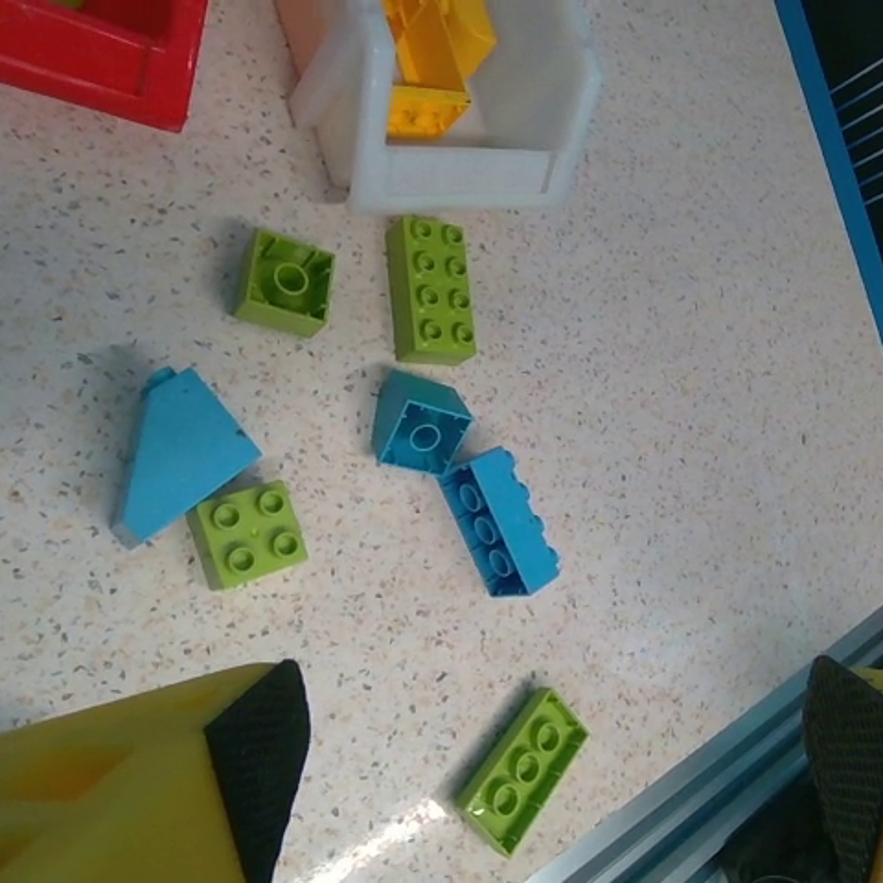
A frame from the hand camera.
Left or right: which way does the green brick near <523, 771> travel to reach the blue slope in this shot?
Answer: Left
what side of the gripper is the white bin near <457, 175> on, horizontally speaking, in this image?
Answer: Left
Which side is the blue brick near <499, 521> on compared to the blue slope in the image, right or left?
Answer: Right
In the picture, does the path from the green brick near <523, 771> to the blue slope go down or up?
Answer: Up
Which vertical direction in the image leads the gripper away from the white bin near <457, 175>?
Answer: Down
